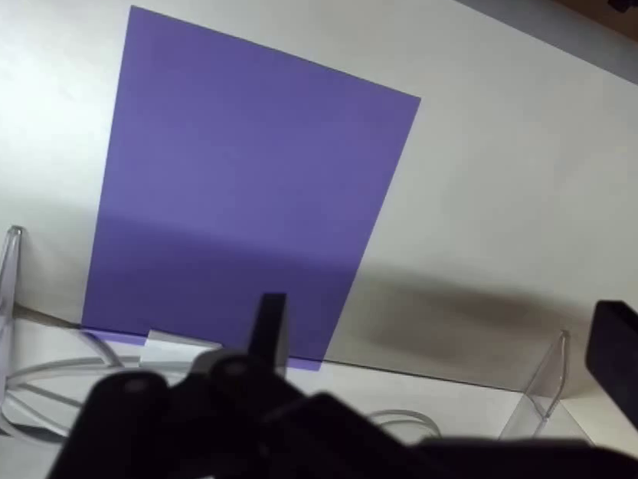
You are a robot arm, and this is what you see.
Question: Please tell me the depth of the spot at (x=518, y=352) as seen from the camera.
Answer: 27.2 in

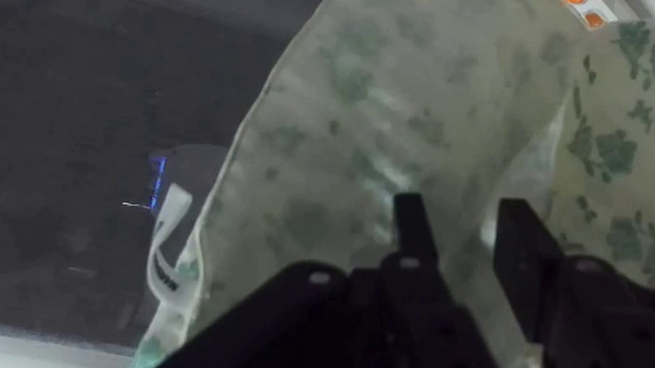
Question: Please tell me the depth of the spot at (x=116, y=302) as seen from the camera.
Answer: 21.4 in

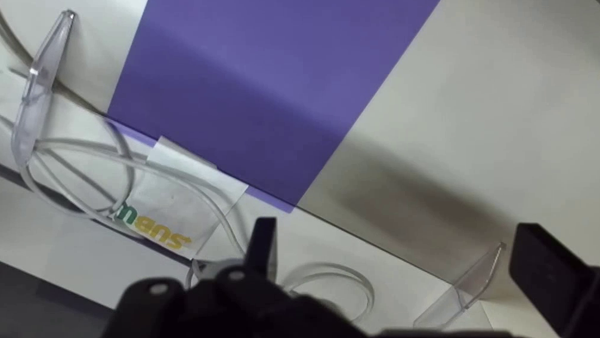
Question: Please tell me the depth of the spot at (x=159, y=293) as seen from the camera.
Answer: 4.1 in

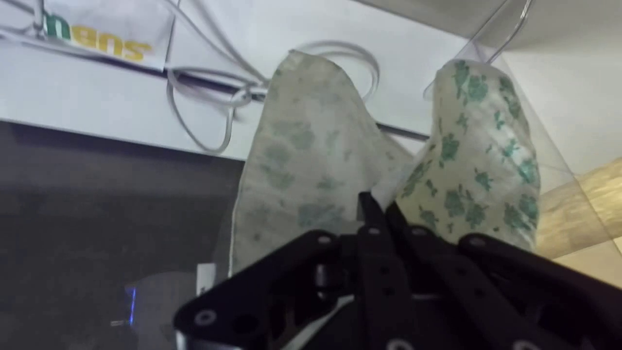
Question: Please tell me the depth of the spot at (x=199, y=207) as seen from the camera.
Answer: 24.3 in

